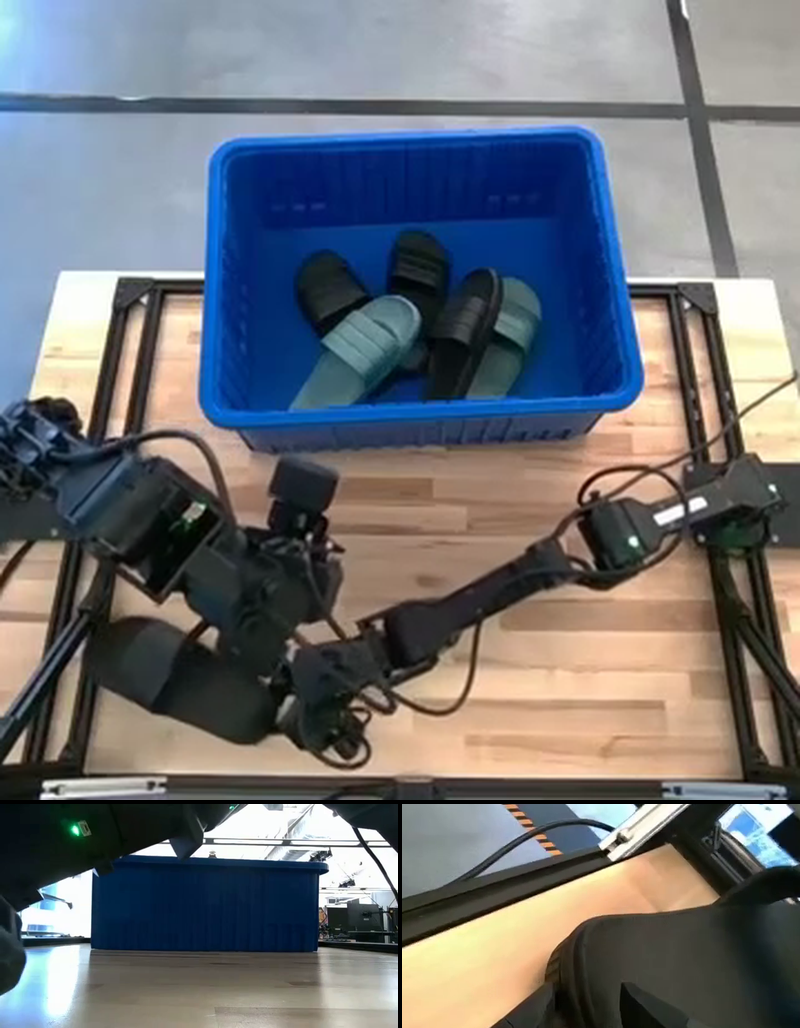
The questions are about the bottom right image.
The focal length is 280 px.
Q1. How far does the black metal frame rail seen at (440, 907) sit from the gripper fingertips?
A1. approx. 84mm

